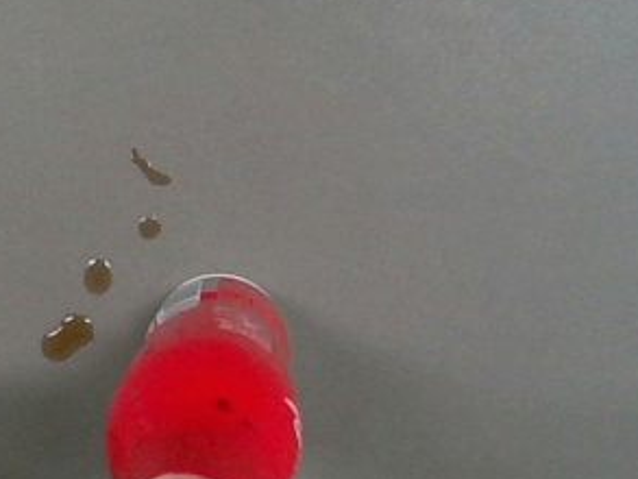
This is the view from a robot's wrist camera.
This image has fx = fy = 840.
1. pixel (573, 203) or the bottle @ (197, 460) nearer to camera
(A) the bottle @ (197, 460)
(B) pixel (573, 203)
(A)
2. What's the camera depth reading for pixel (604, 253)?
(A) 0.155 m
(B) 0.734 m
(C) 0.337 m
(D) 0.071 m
(C)
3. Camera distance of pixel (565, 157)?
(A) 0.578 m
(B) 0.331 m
(B)
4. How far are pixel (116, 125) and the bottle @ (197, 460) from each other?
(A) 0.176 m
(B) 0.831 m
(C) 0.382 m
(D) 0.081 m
(A)
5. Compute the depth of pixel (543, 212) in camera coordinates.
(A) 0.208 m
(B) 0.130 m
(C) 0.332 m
(C)
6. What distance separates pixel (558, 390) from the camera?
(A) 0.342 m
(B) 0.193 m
(A)
